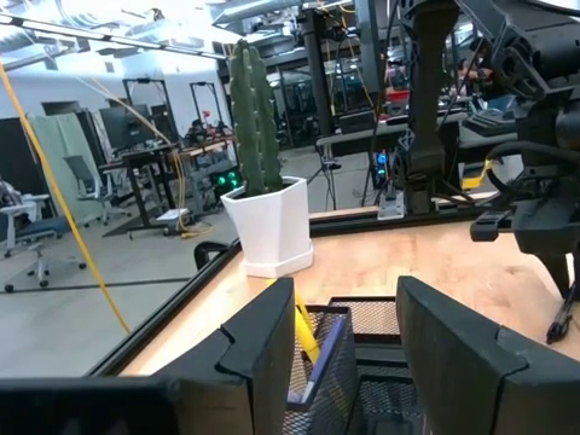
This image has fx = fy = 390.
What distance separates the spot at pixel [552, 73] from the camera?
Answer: About 354 millimeters from the camera.
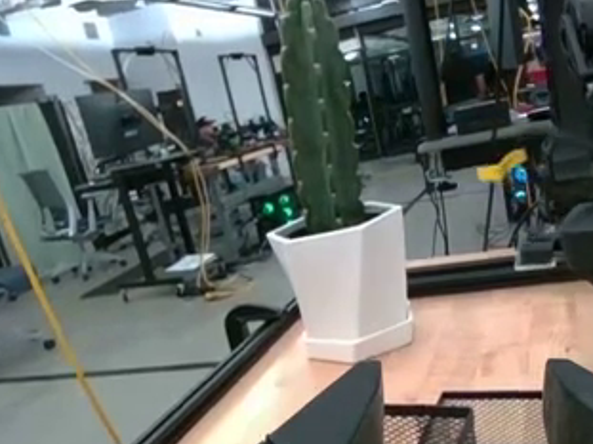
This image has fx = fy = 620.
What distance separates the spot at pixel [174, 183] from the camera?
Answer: About 4724 millimeters from the camera.
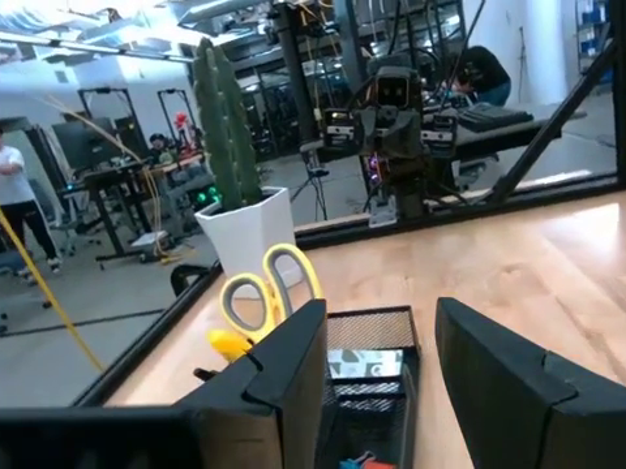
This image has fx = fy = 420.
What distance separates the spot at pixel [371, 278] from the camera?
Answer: About 608 millimeters from the camera.
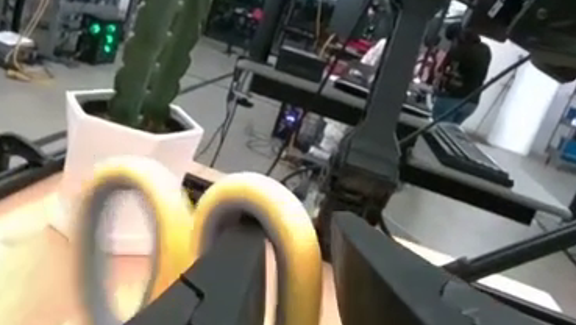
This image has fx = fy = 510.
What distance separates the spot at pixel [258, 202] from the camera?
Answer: About 105 millimeters from the camera.
